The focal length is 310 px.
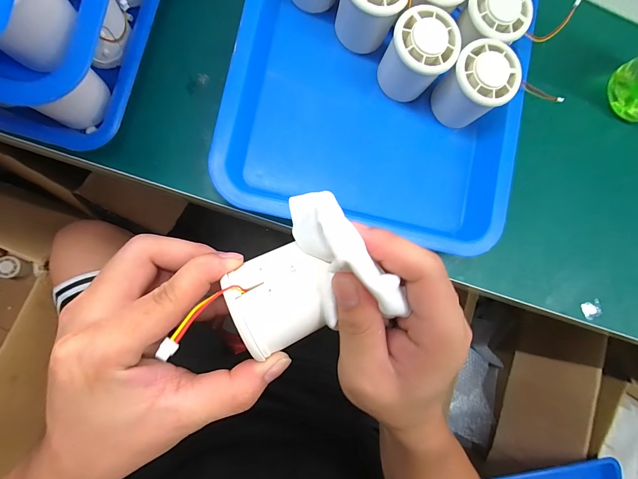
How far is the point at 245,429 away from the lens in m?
0.327

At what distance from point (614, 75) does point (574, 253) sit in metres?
0.199

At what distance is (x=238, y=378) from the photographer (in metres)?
0.154

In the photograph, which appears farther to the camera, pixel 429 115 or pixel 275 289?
pixel 429 115

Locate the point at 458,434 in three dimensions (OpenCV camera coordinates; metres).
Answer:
(0.412, 0.577, 0.907)

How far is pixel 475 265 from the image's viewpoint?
0.310 m

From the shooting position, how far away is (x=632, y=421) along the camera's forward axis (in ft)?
2.551

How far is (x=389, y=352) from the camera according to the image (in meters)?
0.158

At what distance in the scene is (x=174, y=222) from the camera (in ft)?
2.196

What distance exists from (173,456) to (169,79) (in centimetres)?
36.9

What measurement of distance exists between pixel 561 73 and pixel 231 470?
54.0cm

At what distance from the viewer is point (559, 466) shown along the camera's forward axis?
2.239 feet

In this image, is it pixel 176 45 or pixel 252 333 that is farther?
pixel 176 45

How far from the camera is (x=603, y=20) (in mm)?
312

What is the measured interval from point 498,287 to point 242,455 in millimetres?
311

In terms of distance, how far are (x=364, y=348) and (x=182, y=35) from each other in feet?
1.021

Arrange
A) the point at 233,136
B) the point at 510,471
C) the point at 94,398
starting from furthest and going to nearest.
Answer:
1. the point at 510,471
2. the point at 233,136
3. the point at 94,398

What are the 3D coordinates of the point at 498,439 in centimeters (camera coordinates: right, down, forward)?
(46.1, 51.5, 78.8)

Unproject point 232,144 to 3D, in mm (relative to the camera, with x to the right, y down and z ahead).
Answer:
(-72, -79, 256)

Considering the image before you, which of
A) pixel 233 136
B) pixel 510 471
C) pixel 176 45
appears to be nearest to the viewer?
pixel 233 136

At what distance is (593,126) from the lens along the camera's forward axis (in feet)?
1.120

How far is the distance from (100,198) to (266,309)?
58.9 centimetres

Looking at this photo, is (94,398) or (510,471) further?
(510,471)
